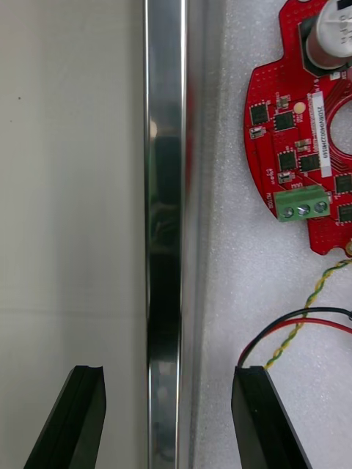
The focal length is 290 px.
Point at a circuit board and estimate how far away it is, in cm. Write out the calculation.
Pixel: (293, 146)
Edge pixels: (243, 127), (330, 127)
Apparent size = 330 − 243 = 87 px
Physical size ≈ 2.8 cm
Depth = focal length × physical size / apparent size = 290 × 2.8 / 87 = 9.3 cm
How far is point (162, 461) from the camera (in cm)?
11.1
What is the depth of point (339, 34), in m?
0.075
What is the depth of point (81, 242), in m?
0.123
